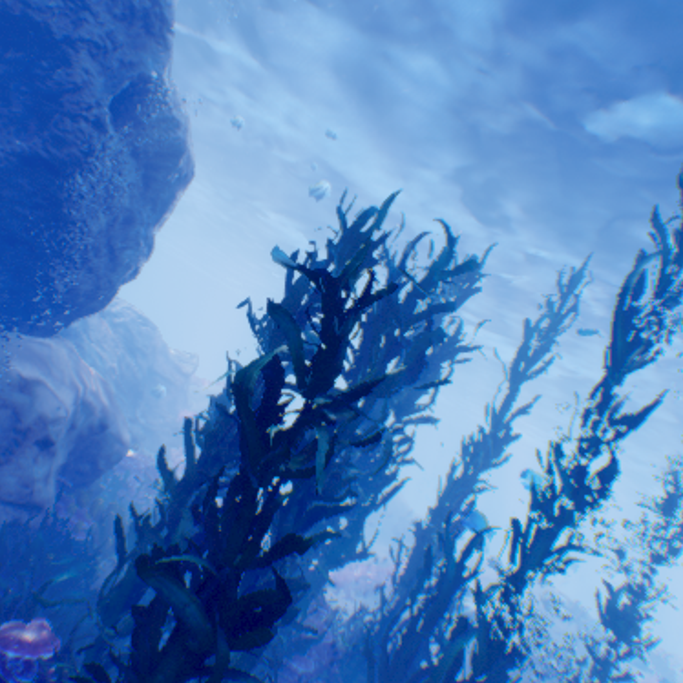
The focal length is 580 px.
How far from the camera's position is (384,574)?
21.5 meters

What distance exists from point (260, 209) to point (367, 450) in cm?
2619

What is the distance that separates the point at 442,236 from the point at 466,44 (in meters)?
11.1

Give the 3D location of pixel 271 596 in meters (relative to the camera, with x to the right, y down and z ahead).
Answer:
(-0.42, 1.44, 3.42)

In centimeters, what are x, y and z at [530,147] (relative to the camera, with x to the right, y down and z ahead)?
(456, -485, 1480)

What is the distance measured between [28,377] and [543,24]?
10.7 meters

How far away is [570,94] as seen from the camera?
40.6 feet

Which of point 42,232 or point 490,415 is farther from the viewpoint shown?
point 490,415

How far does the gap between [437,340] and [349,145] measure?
15.0m

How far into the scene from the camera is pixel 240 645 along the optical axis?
11.2ft

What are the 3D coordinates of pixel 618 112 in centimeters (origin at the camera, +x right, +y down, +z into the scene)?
(548, -466, 1226)

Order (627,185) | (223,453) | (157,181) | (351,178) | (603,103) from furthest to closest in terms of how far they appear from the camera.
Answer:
1. (351,178)
2. (627,185)
3. (603,103)
4. (157,181)
5. (223,453)

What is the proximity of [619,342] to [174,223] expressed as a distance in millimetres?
52680

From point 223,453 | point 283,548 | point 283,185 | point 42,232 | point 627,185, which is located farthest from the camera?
point 283,185

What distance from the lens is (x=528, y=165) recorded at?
1560cm

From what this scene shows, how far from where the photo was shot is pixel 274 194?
28988 mm

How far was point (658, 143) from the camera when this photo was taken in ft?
41.3

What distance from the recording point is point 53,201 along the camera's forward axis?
26.8ft

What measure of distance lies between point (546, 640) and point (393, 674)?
18408mm

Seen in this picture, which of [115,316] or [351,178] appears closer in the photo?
[115,316]

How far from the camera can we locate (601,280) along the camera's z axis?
65.6 feet

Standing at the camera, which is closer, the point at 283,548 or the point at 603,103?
the point at 283,548

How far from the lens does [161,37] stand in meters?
8.32
